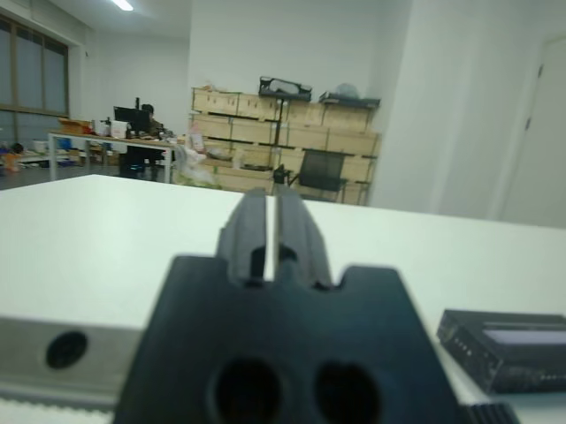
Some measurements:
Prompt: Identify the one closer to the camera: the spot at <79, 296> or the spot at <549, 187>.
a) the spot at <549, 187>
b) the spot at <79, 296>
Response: b) the spot at <79, 296>

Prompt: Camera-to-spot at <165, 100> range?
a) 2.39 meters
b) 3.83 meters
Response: b) 3.83 meters

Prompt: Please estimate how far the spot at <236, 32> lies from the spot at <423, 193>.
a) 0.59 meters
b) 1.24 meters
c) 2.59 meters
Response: c) 2.59 meters

